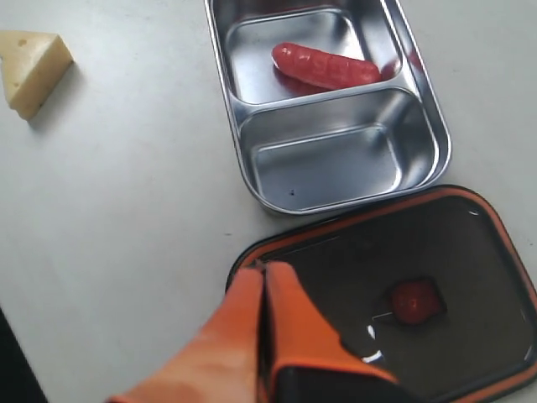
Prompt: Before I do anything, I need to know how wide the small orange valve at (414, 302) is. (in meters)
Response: 0.039

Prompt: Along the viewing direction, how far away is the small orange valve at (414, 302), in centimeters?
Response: 31.1

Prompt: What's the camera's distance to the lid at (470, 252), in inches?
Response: 13.1

